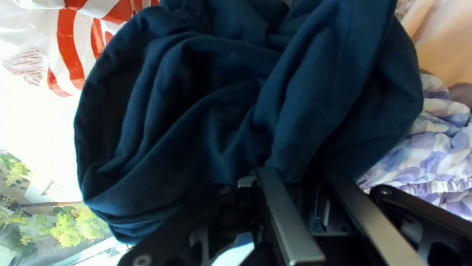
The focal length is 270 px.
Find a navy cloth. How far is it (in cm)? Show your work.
Position in the image: (194, 65)
Edge pixels: (75, 142), (412, 45)
Size in the image = sqrt((412 - 75)**2 + (142 - 45)**2) = 351 px
Physical size ~ 21.0 cm
Distance from the camera = focal length * physical size / size in the image = 270 * 21.0 / 351 = 16.2 cm
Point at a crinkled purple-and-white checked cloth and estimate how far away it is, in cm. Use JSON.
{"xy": [425, 167], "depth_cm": 18.0}
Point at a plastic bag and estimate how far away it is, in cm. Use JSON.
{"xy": [58, 32], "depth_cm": 37.8}
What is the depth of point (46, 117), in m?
0.503
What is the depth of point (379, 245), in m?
0.079
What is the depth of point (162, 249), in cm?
8.2
